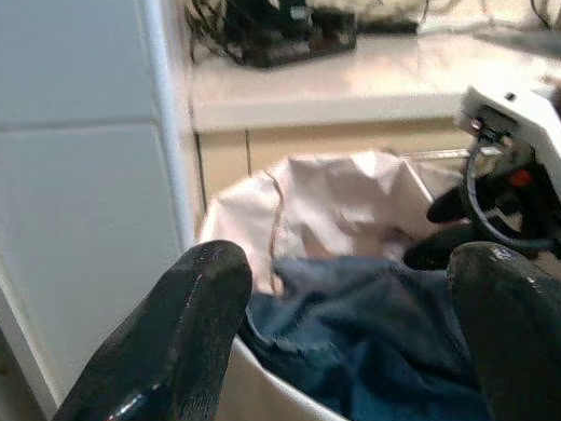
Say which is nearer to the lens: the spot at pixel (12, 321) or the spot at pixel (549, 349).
The spot at pixel (549, 349).
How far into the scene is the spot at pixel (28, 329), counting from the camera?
0.350 metres.
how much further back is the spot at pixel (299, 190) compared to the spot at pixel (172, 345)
0.467 metres.
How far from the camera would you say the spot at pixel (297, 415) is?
0.240 metres.
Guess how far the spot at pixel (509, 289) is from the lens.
0.074 metres.
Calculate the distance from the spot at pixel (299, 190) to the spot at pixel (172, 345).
0.470 metres.
